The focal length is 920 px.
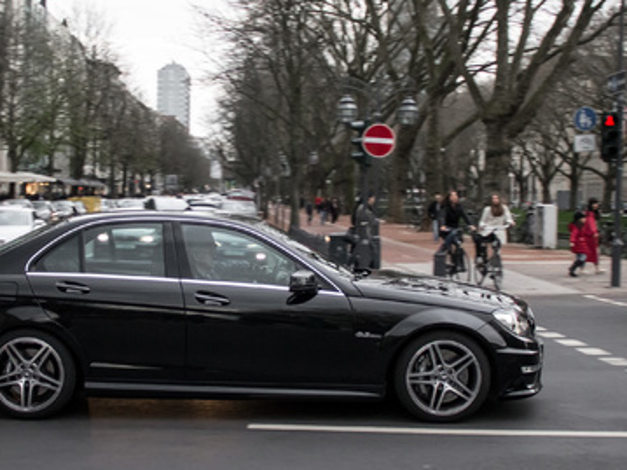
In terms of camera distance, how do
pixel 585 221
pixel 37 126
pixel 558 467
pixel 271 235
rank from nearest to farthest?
1. pixel 558 467
2. pixel 271 235
3. pixel 585 221
4. pixel 37 126

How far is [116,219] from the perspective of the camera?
6860mm

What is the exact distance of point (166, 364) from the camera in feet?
21.6

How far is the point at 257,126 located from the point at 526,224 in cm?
2678

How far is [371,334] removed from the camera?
21.6 ft

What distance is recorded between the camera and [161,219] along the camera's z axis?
6.85 m

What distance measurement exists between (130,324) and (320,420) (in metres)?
1.55

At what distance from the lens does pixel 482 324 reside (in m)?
6.68

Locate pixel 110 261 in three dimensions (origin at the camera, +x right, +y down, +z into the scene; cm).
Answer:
(-149, 19, 675)

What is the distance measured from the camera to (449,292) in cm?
693

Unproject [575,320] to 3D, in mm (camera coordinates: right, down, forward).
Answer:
(3665, 1192, 13070)

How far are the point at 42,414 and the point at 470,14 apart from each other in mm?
30481

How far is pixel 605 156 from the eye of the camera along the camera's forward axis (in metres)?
18.4

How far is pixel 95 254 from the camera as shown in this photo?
22.2 feet

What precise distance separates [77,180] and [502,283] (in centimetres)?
6560

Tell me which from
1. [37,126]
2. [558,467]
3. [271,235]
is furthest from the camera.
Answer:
[37,126]

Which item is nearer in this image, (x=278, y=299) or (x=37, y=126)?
(x=278, y=299)

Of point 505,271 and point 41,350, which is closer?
point 41,350

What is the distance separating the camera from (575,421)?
6.93 meters

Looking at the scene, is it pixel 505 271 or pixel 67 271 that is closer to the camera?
pixel 67 271

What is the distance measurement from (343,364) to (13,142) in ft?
190

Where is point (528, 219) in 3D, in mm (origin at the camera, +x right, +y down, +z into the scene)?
(7372, -550, 31852)

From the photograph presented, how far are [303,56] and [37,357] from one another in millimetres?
32614
